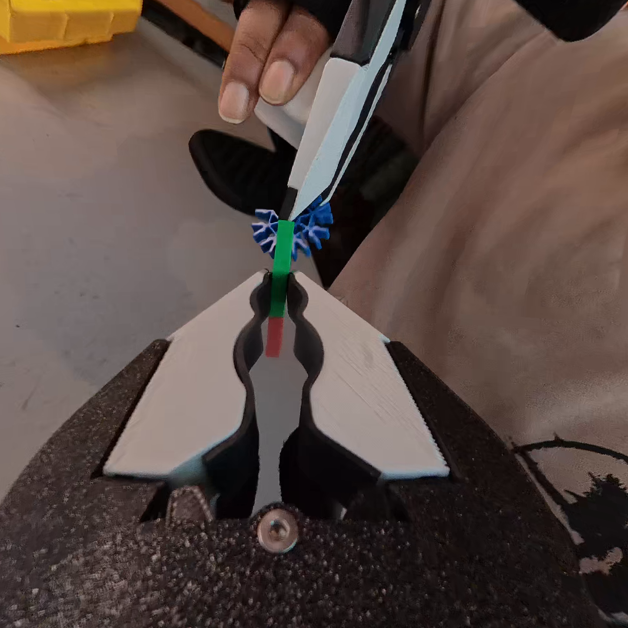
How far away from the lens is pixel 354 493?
70 millimetres

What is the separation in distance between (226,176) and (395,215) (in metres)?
0.19

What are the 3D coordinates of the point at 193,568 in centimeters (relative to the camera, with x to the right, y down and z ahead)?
(-1.7, 3.5, 4.7)

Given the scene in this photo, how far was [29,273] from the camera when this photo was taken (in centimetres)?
19.9

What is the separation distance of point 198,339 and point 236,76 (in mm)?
121

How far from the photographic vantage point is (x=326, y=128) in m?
0.14

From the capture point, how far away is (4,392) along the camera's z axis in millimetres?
162

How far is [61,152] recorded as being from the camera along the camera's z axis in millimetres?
264

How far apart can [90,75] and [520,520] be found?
1.586 ft

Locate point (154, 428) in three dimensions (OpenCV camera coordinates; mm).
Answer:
(-33, 23, 69)

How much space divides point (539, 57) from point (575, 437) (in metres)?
0.31

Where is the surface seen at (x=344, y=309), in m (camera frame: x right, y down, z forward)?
(0.009, -0.002, 0.111)

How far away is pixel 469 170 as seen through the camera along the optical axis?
1.111ft

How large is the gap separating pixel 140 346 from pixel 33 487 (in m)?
0.18

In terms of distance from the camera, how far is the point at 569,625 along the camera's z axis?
5.0 cm

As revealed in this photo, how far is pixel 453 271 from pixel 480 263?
0.02 meters

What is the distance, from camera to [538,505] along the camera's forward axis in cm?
6.4

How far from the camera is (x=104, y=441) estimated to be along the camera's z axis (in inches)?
2.60
